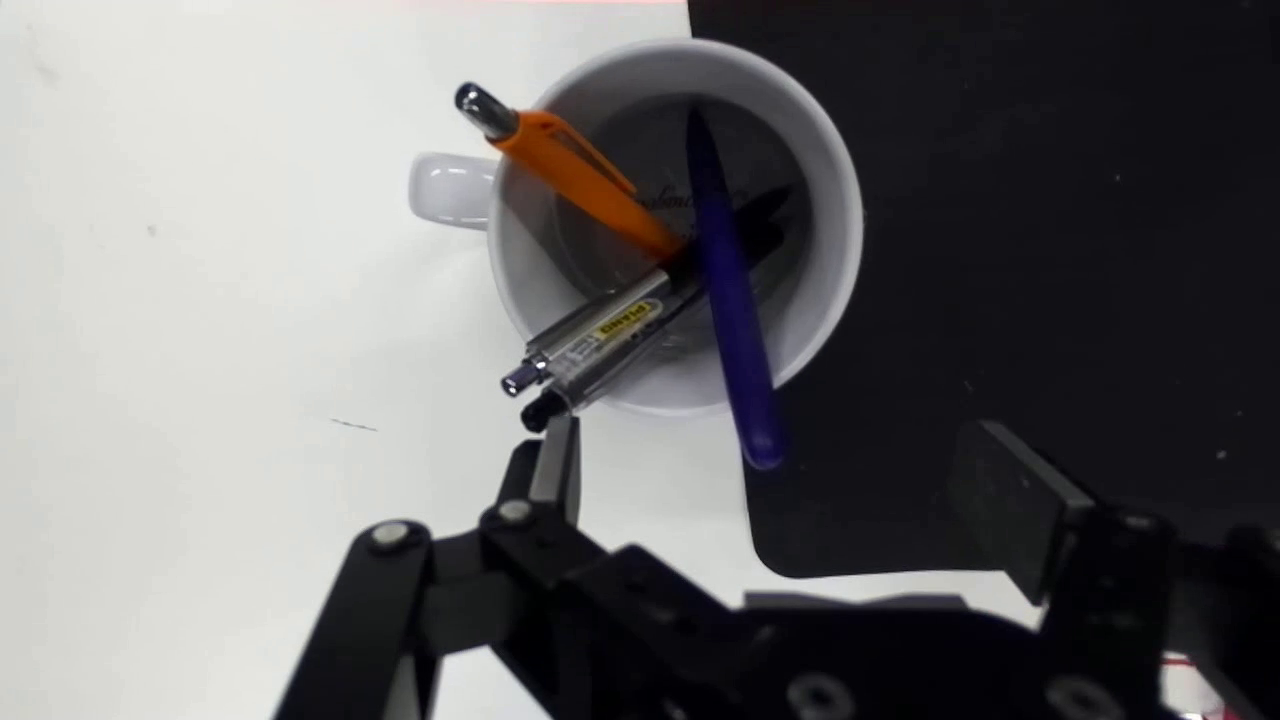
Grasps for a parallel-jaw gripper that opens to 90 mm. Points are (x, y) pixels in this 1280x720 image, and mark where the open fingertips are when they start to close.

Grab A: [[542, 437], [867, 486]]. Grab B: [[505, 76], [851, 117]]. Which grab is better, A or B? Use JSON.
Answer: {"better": "B", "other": "slips"}

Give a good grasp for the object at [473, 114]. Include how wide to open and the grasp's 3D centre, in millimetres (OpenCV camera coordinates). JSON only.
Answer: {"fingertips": [[488, 337], [821, 392]], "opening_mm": 86, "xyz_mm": [6, 1, 175]}

